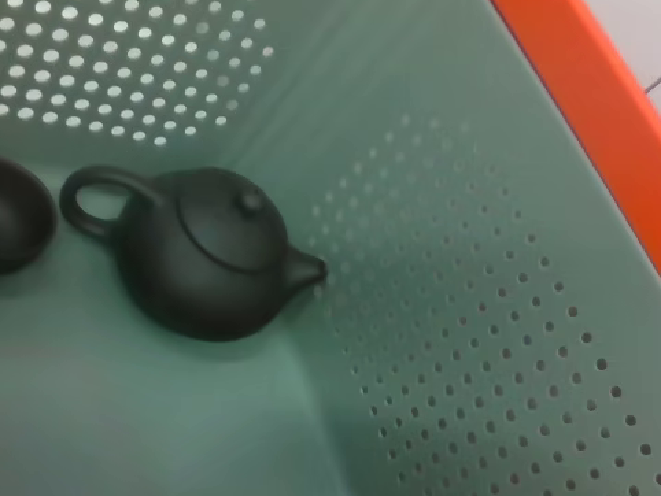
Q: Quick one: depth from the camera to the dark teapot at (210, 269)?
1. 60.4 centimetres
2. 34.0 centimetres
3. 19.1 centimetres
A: 2
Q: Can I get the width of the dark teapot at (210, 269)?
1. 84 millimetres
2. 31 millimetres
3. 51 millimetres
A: 1
